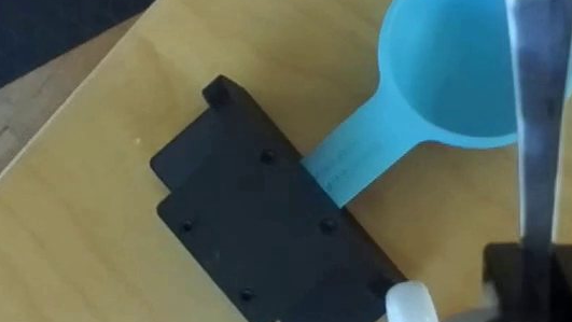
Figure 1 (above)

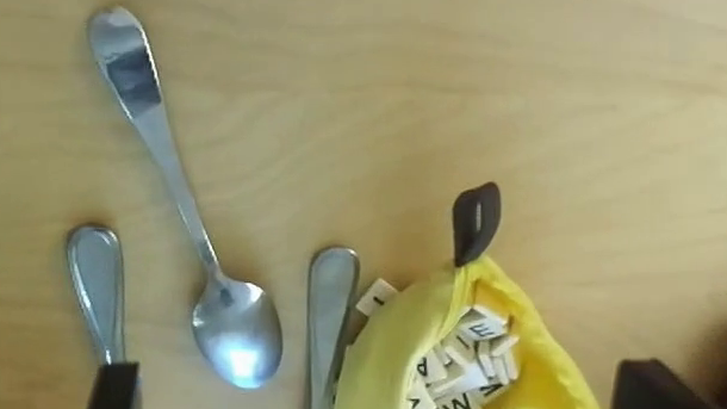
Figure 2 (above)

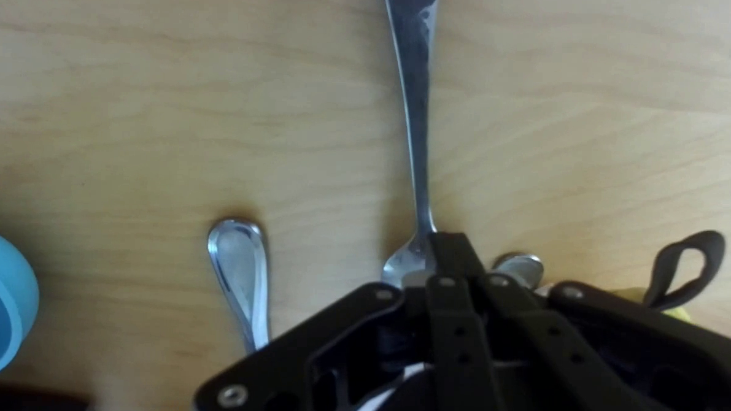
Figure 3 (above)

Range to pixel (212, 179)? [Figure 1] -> 264mm
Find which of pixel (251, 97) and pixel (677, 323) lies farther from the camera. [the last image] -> Pixel (251, 97)
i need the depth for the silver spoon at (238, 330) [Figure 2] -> 421mm
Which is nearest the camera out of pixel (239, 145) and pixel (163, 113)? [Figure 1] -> Pixel (239, 145)
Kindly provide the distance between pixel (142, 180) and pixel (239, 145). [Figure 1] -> 64mm
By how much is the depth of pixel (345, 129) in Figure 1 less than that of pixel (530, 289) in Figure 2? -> 185mm
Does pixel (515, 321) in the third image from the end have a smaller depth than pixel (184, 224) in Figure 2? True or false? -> True
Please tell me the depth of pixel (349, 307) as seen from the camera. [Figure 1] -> 281mm
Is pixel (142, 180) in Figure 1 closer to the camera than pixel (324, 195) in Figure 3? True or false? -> False
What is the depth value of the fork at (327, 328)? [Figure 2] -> 436mm
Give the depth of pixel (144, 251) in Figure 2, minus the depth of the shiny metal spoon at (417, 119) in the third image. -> 227mm
